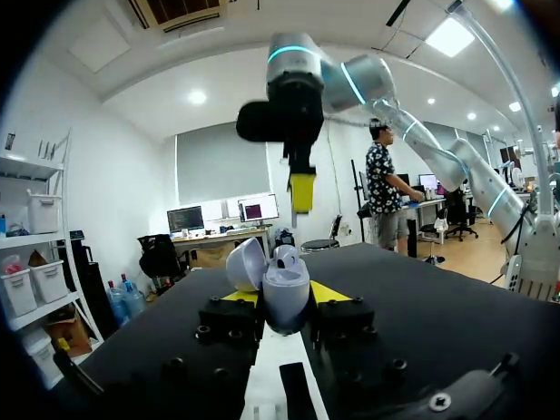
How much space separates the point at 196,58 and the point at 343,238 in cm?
310.3

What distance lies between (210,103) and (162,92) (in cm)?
71.3

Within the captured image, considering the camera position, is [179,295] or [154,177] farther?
[154,177]

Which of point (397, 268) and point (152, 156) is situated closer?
point (397, 268)

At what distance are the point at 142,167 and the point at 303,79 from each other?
114.14 inches

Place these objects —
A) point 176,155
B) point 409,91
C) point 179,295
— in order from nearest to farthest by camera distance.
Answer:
point 179,295 < point 409,91 < point 176,155

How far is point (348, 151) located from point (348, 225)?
123.2cm

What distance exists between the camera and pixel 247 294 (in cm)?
9.7

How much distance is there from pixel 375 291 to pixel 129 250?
100.22 inches

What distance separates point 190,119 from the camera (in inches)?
94.50

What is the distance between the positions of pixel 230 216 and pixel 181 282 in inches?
93.53

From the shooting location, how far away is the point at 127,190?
6.202 feet

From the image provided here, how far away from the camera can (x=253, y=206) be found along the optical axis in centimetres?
270.8

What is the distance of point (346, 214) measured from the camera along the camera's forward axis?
292.7 centimetres

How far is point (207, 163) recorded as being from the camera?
111.56 inches

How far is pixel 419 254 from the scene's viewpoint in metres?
2.03

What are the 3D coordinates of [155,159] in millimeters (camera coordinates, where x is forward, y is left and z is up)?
(2573, 2040, 829)

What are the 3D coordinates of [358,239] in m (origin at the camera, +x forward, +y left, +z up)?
(2.915, -1.287, -0.476)

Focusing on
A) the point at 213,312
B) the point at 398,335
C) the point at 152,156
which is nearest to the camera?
the point at 213,312

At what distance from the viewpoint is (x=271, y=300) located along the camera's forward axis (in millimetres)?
92

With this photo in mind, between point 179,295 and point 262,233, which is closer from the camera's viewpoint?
point 179,295

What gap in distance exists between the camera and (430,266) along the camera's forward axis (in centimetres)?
32.2

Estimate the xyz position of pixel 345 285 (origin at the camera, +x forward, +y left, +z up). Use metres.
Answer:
(0.363, -0.136, -0.159)
